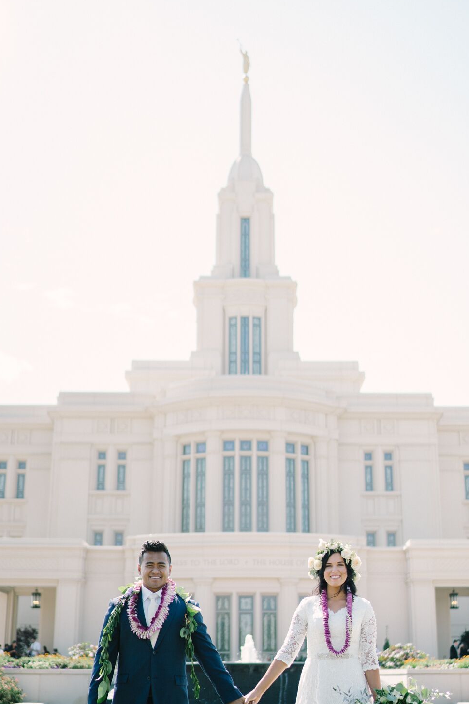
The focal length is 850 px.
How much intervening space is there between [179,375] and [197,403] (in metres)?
8.04

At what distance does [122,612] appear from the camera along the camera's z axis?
5.55m

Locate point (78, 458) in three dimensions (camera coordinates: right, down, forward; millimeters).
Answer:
(-6097, 4183, 33344)

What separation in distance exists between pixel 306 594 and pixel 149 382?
15238 mm

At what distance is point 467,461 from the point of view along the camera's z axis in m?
34.8

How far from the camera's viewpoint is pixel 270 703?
15.4m

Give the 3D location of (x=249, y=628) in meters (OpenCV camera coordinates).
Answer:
(0.49, 8.97, 27.18)

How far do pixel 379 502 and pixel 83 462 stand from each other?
1169 centimetres

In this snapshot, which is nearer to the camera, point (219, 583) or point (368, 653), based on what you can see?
point (368, 653)

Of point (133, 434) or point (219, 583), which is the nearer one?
point (219, 583)

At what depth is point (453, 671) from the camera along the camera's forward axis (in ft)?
54.1

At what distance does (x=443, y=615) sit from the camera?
31.9 m

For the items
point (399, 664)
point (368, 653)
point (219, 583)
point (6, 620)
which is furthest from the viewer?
point (6, 620)

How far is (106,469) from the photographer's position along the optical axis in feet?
109

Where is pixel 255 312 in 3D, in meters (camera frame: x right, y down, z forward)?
(0.97, -1.81, 39.06)

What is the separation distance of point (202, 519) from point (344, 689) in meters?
25.0

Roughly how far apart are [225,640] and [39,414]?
13.3 m

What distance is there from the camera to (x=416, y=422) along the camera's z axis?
33643 millimetres

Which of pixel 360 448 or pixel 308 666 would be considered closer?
pixel 308 666

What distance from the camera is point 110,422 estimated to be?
1325 inches

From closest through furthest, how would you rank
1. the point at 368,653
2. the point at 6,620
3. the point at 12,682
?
1. the point at 368,653
2. the point at 12,682
3. the point at 6,620

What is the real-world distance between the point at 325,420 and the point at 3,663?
638 inches

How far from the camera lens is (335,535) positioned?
1184 inches
